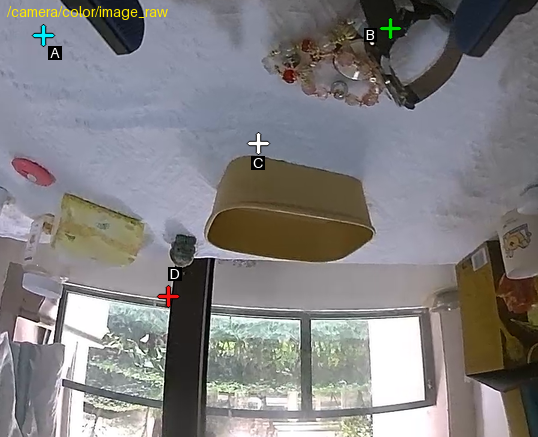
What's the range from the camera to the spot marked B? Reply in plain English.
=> Somewhere near 6.3 inches.
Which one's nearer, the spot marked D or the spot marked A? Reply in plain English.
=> That's the spot marked A.
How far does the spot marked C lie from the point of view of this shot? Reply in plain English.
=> Approximately 12.8 inches.
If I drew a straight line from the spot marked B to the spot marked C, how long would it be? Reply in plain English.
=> It comes to 7.1 inches.
